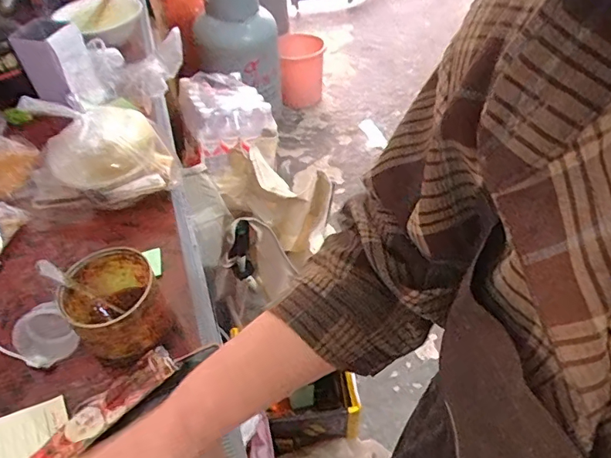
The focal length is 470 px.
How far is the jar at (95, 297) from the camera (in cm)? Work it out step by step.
Edge pixels: (86, 256), (142, 354)
Actual size ≈ 12.5 cm
Size in the image = sqrt((142 - 86)^2 + (354 - 256)^2) = 113 px
Depth = focal length * actual size / size in the image = 470 * 12.5 / 113 = 52.0 cm
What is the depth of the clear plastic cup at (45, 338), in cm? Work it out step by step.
Edge pixels: (27, 312), (60, 361)
Actual size ≈ 6.7 cm
Size in the image = sqrt((60 - 27)^2 + (361 - 312)^2) = 59 px
Depth = focal length * actual size / size in the image = 470 * 6.7 / 59 = 53.4 cm
